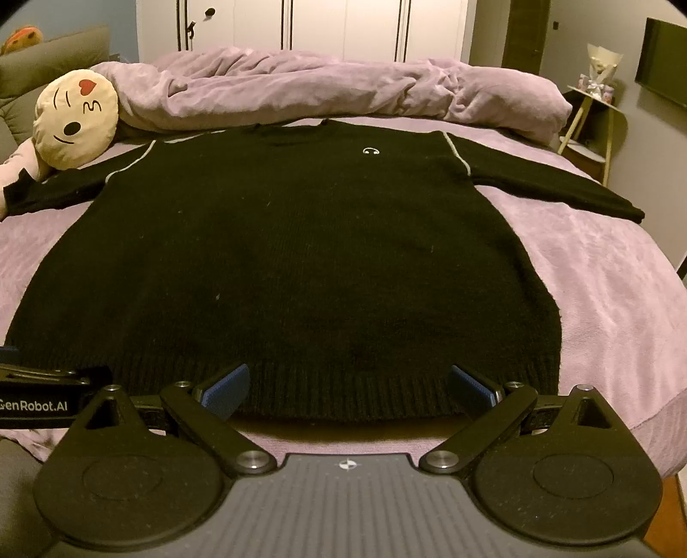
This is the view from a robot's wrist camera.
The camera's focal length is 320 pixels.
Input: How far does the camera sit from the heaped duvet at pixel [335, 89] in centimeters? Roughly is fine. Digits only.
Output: 66
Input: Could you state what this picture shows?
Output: The picture shows a gripper facing a black sweater laid out on a pink-covered bed in a bedroom.
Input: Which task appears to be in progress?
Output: Apparently folding or arranging a sweater.
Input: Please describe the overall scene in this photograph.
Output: A black long-sleeved sweater is spread out on a bed with pink bedding, and a pink duvet is heaped behind it. A round yellow cushion with a winking face lies to the left, while white doors, a small side table and a wall-mounted screen are visible in the background. The dark jaws of a gripper appear in the foreground.
